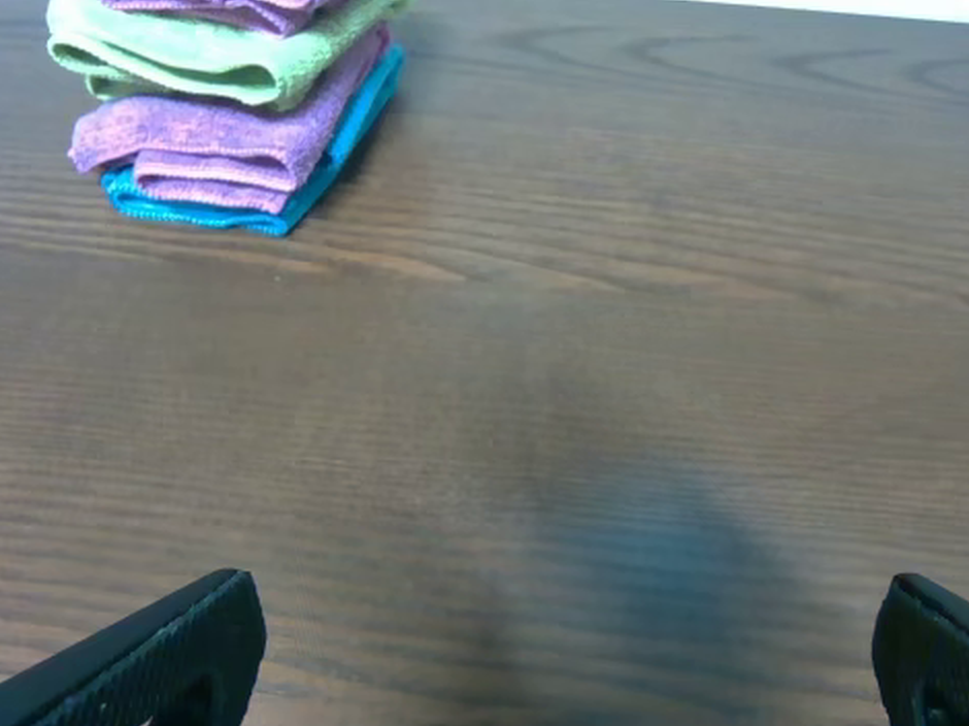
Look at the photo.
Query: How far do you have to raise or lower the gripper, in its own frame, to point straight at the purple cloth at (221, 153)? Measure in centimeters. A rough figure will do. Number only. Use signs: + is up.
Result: 3
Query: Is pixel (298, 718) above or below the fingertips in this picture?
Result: below
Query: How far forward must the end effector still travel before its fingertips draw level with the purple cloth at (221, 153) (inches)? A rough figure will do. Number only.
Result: 9
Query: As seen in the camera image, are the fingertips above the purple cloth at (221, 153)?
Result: no
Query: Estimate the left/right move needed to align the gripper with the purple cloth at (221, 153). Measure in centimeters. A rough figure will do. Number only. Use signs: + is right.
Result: -15
